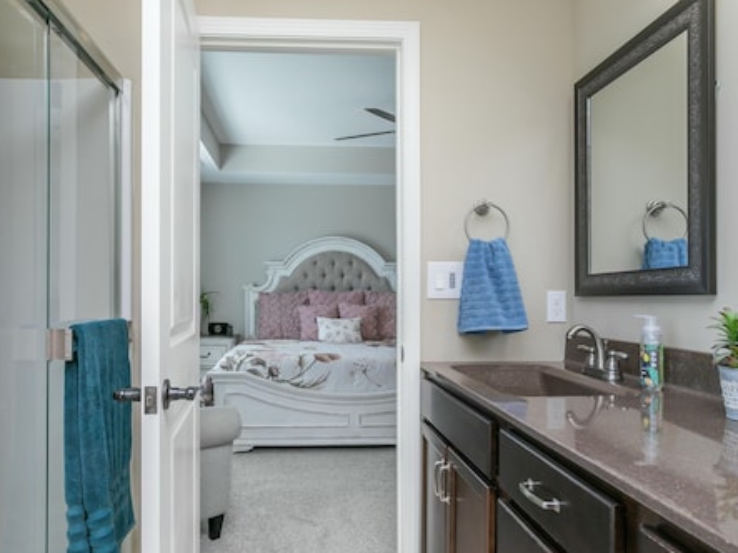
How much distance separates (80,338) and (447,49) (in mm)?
1631

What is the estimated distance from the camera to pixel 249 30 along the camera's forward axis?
1.86 metres

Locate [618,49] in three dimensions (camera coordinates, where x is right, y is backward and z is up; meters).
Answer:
(0.80, -1.77, 0.74)

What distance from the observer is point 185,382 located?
4.87 ft

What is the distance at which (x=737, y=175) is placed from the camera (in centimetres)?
133

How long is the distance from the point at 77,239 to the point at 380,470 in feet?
8.11

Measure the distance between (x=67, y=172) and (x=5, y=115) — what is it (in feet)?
0.90

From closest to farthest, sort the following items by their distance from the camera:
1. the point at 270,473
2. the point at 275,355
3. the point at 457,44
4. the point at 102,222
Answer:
1. the point at 102,222
2. the point at 457,44
3. the point at 270,473
4. the point at 275,355

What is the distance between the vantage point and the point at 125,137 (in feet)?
5.80

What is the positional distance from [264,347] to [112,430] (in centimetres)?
282

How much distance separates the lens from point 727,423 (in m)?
1.07

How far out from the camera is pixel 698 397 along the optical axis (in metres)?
1.33

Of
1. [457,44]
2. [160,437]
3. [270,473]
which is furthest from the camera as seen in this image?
[270,473]

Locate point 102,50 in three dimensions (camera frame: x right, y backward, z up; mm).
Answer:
(-938, -1738, 789)

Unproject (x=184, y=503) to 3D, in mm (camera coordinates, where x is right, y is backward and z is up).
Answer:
(-541, -1404, -664)

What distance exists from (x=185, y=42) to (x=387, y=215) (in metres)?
4.50

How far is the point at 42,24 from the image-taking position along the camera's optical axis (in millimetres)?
1324

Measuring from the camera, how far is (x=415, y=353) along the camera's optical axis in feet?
6.29

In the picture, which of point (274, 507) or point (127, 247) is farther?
point (274, 507)

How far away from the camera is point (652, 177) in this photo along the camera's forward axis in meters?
1.60

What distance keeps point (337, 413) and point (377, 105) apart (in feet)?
8.18
